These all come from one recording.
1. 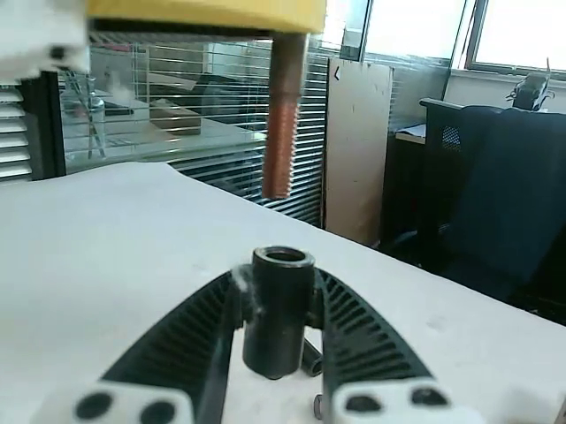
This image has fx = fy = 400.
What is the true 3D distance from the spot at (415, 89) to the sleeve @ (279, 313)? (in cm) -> About 178.8 centimeters
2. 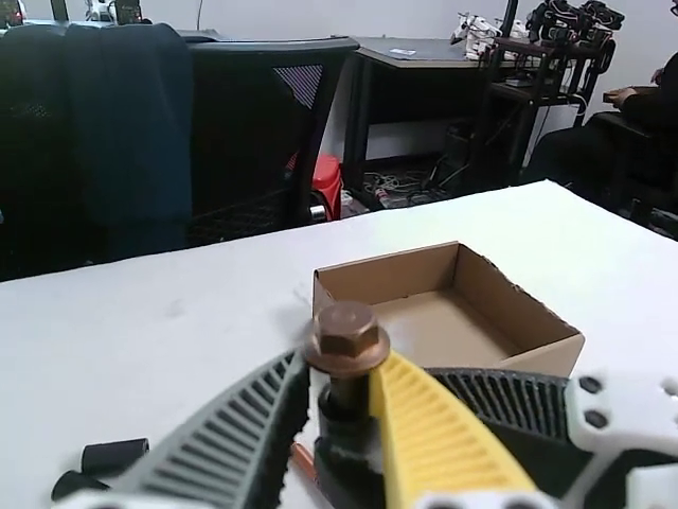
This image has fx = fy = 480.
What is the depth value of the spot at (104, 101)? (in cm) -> About 44.6 centimeters
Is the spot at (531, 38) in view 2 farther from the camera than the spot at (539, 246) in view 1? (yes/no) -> Yes
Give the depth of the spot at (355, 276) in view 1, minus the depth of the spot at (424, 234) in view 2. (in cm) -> -10.1 centimeters
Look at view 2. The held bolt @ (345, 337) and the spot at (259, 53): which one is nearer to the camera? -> The held bolt @ (345, 337)
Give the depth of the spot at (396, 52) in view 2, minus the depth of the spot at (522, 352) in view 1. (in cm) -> 175.7 centimeters
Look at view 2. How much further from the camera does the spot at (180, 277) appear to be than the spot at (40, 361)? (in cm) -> About 9.4 centimeters
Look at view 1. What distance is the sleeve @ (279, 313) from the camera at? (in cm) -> About 12.0 centimeters
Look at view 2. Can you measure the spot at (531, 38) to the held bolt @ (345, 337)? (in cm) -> About 219.4 centimeters
